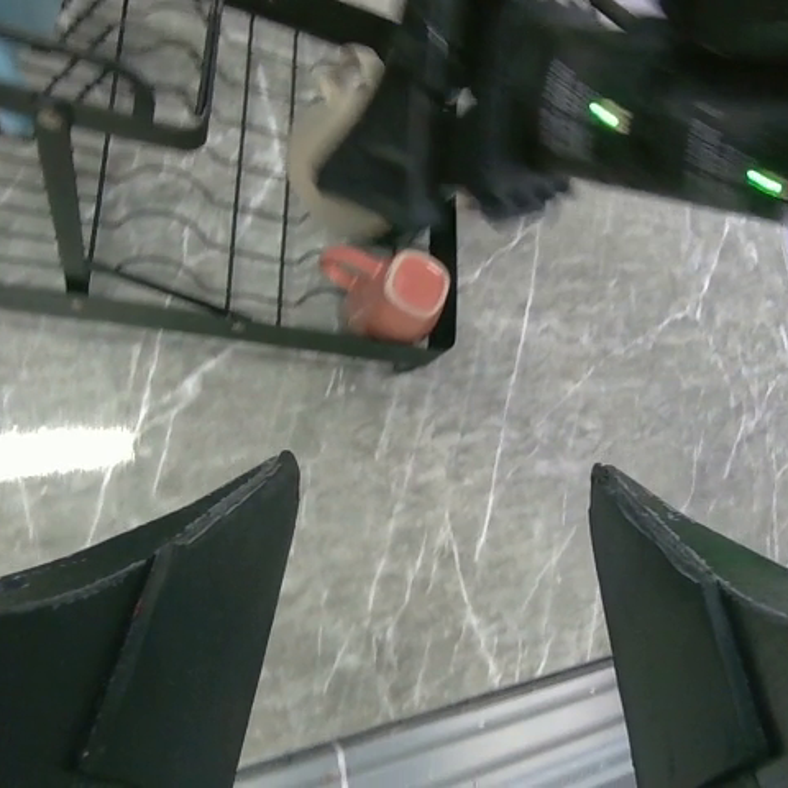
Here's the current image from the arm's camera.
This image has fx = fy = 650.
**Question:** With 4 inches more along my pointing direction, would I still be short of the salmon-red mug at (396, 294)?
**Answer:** Yes

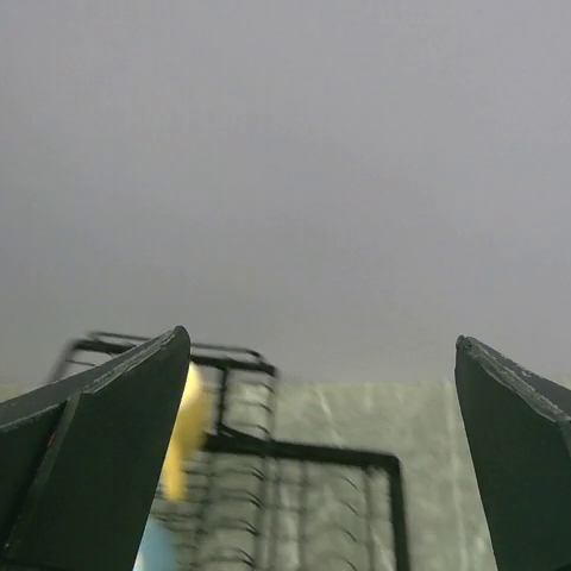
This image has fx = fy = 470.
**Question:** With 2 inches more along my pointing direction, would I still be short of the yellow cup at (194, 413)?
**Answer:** Yes

